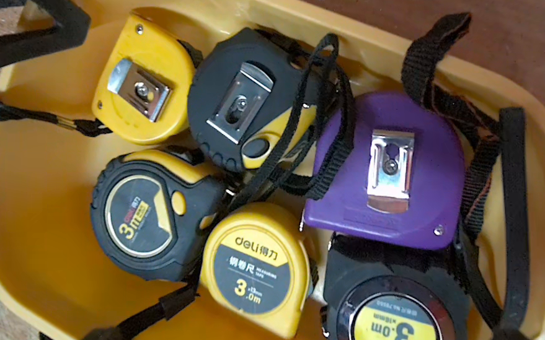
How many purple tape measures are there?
Just one

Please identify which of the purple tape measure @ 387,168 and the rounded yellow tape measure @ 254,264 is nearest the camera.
The purple tape measure

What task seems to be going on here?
Sorting or picking up tape measures

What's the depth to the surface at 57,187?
9.4 inches

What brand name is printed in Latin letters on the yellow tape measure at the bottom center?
It has the word "deli" printed on it.

